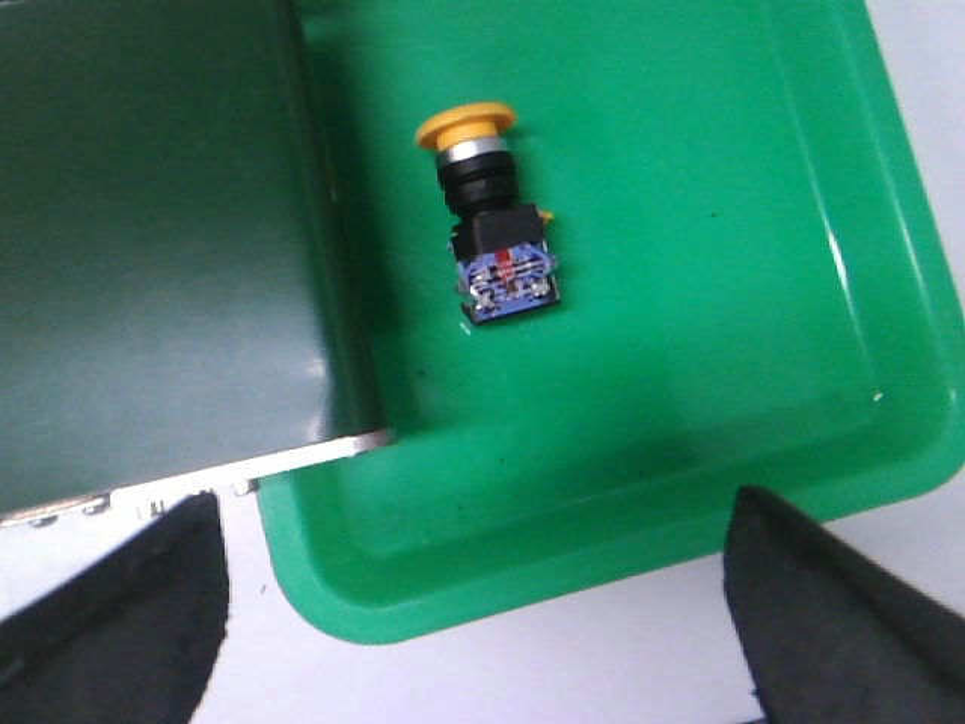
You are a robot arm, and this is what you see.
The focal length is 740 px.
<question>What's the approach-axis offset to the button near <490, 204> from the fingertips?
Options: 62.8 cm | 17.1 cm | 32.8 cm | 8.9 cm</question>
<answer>17.1 cm</answer>
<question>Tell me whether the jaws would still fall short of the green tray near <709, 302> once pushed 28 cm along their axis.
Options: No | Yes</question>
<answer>No</answer>
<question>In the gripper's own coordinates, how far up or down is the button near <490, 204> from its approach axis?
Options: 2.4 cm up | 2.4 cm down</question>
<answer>2.4 cm up</answer>
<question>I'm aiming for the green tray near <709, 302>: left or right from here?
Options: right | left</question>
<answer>right</answer>
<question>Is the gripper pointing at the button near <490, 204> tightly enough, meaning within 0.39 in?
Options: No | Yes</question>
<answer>No</answer>
